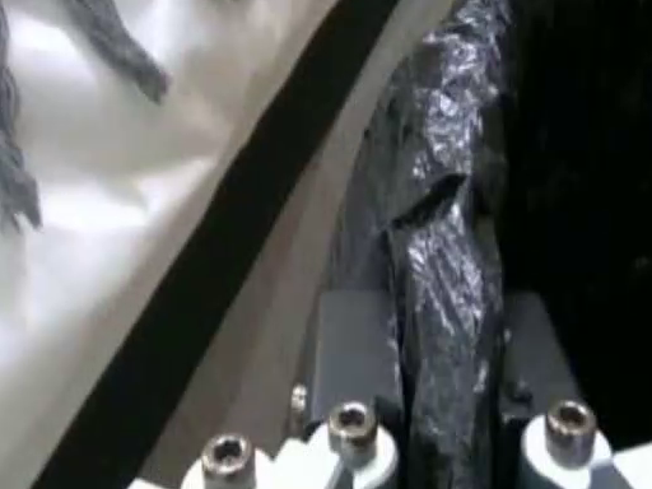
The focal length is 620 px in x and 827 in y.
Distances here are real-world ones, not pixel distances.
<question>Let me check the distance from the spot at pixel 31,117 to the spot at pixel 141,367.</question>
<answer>5.8 in</answer>
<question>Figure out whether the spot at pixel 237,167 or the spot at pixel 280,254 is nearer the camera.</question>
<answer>The spot at pixel 237,167</answer>
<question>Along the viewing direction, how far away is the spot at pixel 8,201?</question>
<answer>10.5 in</answer>
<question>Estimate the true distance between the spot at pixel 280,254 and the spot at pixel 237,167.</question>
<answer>3.9 in</answer>
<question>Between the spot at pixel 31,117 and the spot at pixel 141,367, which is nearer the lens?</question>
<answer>The spot at pixel 31,117</answer>
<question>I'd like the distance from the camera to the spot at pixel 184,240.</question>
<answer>16.0 in</answer>
